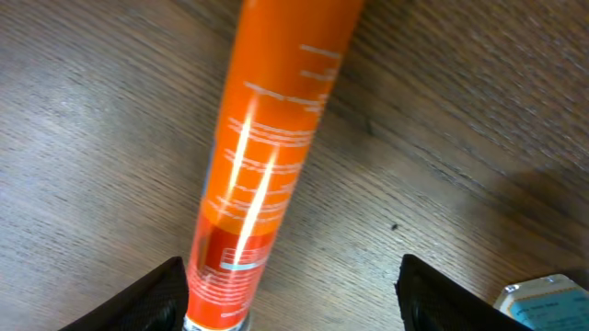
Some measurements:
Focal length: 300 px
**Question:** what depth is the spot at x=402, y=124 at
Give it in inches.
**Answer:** about 4.0 inches

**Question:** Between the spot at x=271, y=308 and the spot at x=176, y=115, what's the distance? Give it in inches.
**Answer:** about 4.1 inches

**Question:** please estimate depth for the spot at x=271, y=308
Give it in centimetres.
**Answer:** about 15.0 centimetres

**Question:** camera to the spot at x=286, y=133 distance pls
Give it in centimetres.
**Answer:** about 7.6 centimetres

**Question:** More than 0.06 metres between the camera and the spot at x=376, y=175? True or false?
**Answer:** true

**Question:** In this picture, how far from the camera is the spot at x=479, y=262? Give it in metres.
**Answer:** about 0.126 metres

